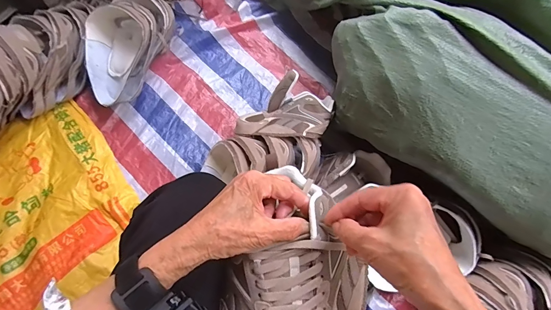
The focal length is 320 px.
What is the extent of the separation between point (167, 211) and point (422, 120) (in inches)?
19.53

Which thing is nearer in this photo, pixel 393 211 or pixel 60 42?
pixel 393 211

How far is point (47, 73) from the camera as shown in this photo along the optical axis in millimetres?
762

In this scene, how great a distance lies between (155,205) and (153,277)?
0.109 meters

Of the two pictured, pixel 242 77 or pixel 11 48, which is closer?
pixel 11 48

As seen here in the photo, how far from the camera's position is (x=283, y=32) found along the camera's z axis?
3.160 feet

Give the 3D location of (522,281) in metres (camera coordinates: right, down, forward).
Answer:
(0.491, 0.250, 0.627)

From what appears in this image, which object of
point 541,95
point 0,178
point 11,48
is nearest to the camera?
point 541,95

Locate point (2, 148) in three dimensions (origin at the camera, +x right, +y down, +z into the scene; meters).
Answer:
(-0.684, -0.017, 0.791)

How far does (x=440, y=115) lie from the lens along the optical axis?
59.5 cm

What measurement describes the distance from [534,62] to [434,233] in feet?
1.704

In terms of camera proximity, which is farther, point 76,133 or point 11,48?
point 76,133

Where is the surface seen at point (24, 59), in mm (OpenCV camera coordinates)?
(-564, -216, 711)

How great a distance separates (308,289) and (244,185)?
12.0 centimetres

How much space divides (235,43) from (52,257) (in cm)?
71.0

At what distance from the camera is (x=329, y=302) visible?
0.313 metres

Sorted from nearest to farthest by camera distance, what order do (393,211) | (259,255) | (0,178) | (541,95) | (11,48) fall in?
(393,211), (259,255), (541,95), (11,48), (0,178)

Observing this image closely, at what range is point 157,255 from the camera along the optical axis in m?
0.275

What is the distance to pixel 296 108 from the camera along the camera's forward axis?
2.436 feet

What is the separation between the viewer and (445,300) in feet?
0.719

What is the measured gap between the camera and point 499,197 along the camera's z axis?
589 mm

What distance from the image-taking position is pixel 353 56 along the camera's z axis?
0.673 m

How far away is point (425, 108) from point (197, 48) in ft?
2.108
